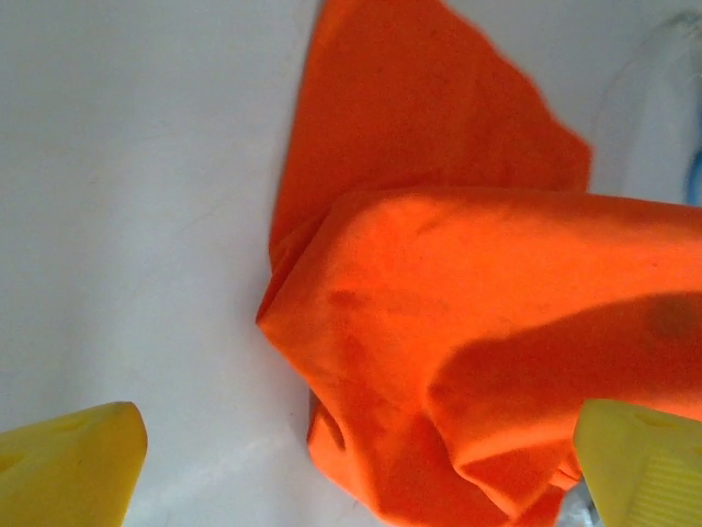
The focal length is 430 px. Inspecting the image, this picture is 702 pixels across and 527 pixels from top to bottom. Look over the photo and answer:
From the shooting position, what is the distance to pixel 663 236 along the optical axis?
0.195m

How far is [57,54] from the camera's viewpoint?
0.198 metres

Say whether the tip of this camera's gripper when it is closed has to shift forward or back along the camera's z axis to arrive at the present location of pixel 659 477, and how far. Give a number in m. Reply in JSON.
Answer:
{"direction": "back", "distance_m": 0.024}

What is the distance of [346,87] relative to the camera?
0.855 feet

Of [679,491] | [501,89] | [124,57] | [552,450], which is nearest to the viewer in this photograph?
[679,491]

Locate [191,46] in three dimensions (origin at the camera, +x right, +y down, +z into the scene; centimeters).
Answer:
(-8.4, -11.3, 22.4)

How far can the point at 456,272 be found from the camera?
230mm

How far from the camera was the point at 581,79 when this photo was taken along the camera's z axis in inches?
14.57

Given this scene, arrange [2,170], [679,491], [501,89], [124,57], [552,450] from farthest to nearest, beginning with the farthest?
[501,89], [552,450], [124,57], [2,170], [679,491]

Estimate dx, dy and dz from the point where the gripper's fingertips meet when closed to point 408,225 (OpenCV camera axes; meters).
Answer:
(0.028, -0.054, 0.128)

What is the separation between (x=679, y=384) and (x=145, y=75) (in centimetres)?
29.7

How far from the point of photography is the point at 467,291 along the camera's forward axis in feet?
0.771

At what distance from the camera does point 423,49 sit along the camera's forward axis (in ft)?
0.939

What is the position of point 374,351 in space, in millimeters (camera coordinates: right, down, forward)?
(13, 49, 237)

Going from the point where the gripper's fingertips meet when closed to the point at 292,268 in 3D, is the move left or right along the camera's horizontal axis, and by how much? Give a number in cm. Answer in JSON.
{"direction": "left", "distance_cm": 3.3}

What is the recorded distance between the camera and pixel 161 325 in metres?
0.215

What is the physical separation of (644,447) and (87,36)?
25.9 cm

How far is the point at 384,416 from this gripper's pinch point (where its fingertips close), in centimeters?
15.5

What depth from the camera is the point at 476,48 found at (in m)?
0.306

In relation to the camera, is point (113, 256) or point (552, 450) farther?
point (552, 450)

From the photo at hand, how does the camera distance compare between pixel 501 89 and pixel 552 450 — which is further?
pixel 501 89

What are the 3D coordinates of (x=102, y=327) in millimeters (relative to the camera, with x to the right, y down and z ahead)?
(-118, 31, 203)

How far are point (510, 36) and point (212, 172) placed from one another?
257 millimetres

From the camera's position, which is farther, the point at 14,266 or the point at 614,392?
the point at 614,392

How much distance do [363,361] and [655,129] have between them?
1.288 feet
